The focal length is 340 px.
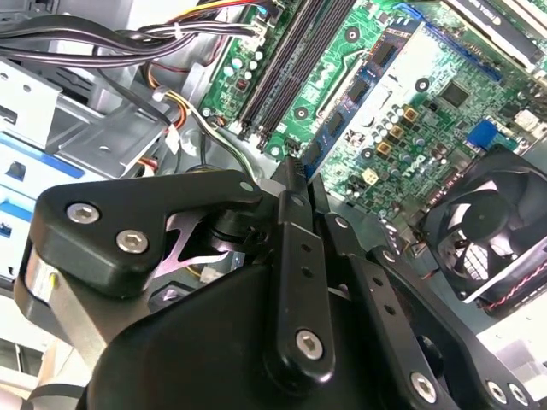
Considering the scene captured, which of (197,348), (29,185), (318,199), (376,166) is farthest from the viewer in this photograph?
(376,166)

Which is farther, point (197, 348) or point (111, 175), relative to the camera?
point (111, 175)

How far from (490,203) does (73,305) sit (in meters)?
0.26

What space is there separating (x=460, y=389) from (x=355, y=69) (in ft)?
0.83

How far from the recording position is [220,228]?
11.2 cm

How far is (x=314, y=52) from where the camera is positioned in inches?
10.77

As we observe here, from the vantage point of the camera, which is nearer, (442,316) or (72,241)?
(72,241)

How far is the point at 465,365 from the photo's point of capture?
0.09 m

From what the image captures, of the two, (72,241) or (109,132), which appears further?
(109,132)

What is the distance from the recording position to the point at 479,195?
258mm

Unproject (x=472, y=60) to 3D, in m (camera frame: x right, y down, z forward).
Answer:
(0.164, -0.117, 0.275)

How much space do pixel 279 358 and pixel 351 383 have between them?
0.02 m

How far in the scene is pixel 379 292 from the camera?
90 millimetres

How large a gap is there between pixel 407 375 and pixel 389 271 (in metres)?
0.05

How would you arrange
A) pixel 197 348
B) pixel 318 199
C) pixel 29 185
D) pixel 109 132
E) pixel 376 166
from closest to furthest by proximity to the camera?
pixel 197 348 → pixel 318 199 → pixel 29 185 → pixel 109 132 → pixel 376 166

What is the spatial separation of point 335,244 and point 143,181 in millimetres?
63

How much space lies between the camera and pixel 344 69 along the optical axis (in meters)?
0.28

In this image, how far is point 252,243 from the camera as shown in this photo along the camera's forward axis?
11.5cm

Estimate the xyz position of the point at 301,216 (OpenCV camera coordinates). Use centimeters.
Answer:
(1.0, 0.5, 11.6)

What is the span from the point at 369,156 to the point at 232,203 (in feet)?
0.79

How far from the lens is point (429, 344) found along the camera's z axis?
99 mm

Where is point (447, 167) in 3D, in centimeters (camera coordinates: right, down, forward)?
(16.9, -3.3, 32.5)

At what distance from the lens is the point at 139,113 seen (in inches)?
9.70
